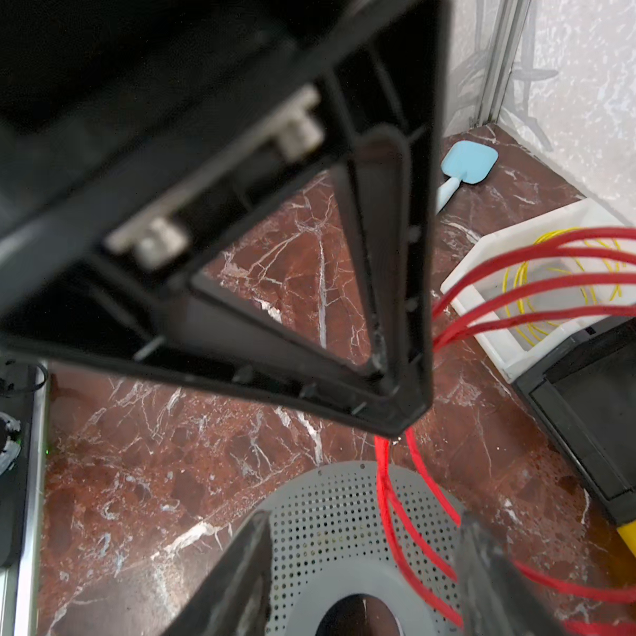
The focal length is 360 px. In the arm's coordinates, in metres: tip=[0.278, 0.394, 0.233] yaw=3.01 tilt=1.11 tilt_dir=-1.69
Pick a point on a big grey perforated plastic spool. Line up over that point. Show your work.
Big grey perforated plastic spool: pixel (331, 550)
Where the gripper would land: (360, 572)
Gap right in the image ≈ -0.019 m
Gap up in the image ≈ 0.011 m
Image right, in the arm's axes = (cos(yaw), sin(yaw)) = (cos(3.01), sin(3.01)) = (-0.991, 0.131)
Image up, in the arm's axes = (-sin(yaw), cos(yaw)) = (-0.131, -0.991)
Move = gap right × image right + gap up × image up = -0.019 × (-0.991, 0.131) + 0.011 × (-0.131, -0.991) = (0.017, -0.013) m
Target = tip + move = (0.278, 0.394) + (0.017, -0.013) = (0.295, 0.381) m
Length of the move = √(0.017² + (-0.013)²) = 0.021 m
Lined up already (within 0.02 m)? 0.021 ≥ 0.02, so no
